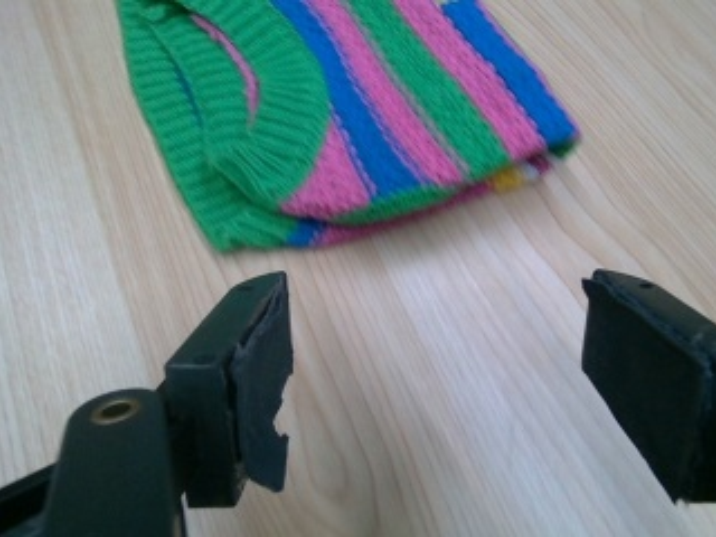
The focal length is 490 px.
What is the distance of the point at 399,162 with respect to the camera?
15.4 cm

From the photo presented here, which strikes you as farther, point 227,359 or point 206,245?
point 206,245

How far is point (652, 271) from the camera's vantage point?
0.563 feet

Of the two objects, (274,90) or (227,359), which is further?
(274,90)

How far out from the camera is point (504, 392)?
147mm

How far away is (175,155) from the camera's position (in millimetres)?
170

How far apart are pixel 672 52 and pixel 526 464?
22.1cm

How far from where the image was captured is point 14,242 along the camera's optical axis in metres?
0.15

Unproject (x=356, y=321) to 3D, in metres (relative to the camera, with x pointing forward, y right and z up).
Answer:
(0.154, 0.000, -0.017)

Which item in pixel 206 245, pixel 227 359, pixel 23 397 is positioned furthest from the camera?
pixel 206 245

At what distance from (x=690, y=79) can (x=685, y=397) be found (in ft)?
0.74

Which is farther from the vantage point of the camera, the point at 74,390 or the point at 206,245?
the point at 206,245

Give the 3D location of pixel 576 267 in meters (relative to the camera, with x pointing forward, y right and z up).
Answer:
(0.169, 0.078, 0.000)

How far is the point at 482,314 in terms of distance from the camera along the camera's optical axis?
0.16 m

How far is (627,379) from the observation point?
0.268 feet

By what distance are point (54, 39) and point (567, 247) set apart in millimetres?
207

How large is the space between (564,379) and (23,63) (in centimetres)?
21.9

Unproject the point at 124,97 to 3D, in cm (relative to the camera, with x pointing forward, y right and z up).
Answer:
(18.2, -8.4, 6.2)

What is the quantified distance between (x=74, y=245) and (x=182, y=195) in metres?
0.03

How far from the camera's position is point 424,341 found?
0.15 metres

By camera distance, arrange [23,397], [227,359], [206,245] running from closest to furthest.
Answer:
[227,359], [23,397], [206,245]

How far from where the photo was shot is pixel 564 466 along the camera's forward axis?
0.14 m

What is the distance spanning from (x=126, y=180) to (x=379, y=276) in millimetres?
89
